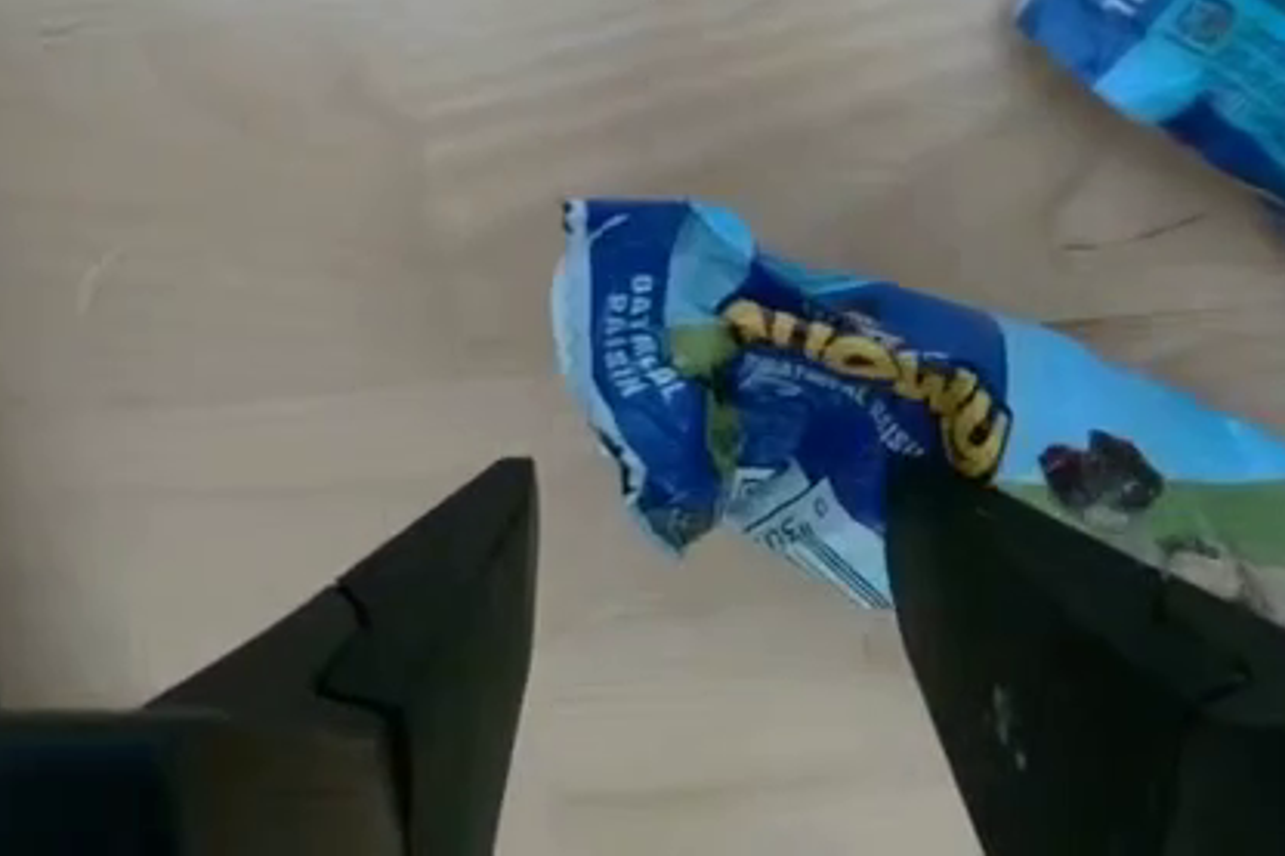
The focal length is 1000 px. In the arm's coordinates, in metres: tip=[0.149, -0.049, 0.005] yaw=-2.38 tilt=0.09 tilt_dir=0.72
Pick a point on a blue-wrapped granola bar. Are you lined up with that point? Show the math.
Blue-wrapped granola bar: pixel (804, 412)
Where the gripper would land: (703, 484)
Error right in the picture ≈ 0.010 m
Error up in the picture ≈ 0.012 m
Picture right, in the arm's axes = (cos(yaw), sin(yaw)) = (cos(-2.38), sin(-2.38)) = (-0.724, -0.690)
Picture up, in the arm's axes = (-sin(yaw), cos(yaw)) = (0.690, -0.724)
Move = error right * picture right + error up * picture up = 0.010 * (-0.724, -0.690) + 0.012 * (0.690, -0.724) = (0.001, -0.016) m
New position = tip + move = (0.149, -0.049) + (0.001, -0.016) = (0.150, -0.065) m
Length of the move = sqrt(0.001^2 + (-0.016)^2) = 0.016 m
Lined up (within 0.02 m)? 0.016 < 0.02, so yes
